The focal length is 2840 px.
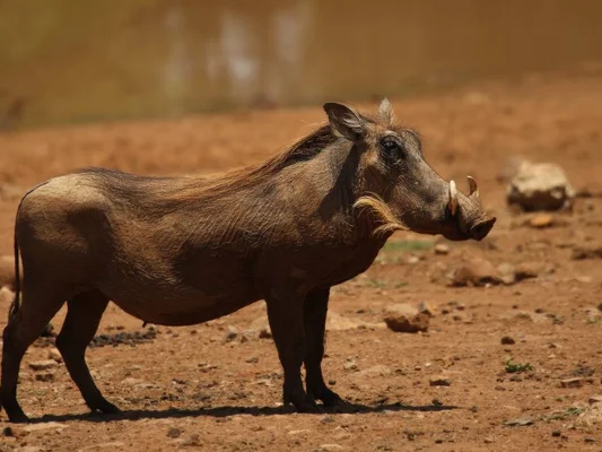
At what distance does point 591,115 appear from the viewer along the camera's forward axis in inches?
1772

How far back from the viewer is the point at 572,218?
29.8m

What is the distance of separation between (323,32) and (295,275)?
43.2 metres

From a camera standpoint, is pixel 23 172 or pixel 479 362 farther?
pixel 23 172

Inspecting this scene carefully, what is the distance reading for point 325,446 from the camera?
1401 centimetres

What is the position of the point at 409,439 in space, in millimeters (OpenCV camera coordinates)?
(547, 1074, 14314)

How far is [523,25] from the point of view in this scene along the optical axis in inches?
2418

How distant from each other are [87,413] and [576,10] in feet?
157

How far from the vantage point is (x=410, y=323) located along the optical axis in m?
20.5

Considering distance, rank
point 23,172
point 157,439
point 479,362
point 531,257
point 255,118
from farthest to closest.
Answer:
point 255,118 > point 23,172 > point 531,257 > point 479,362 > point 157,439

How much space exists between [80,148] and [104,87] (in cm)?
1110

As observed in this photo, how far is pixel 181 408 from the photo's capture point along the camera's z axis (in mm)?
16639

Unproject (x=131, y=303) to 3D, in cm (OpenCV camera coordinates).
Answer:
(-97, 44, 1623)

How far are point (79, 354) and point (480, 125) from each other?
91.6 ft

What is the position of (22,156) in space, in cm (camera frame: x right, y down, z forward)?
(-403, -100, 4096)

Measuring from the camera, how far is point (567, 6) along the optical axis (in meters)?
63.8

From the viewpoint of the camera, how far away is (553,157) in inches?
1576

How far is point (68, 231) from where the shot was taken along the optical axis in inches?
630

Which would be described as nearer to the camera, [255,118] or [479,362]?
[479,362]

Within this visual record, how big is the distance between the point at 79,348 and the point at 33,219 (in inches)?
41.1

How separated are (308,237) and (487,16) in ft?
152

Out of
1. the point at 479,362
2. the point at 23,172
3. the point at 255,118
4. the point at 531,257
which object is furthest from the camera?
the point at 255,118

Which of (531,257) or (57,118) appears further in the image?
(57,118)
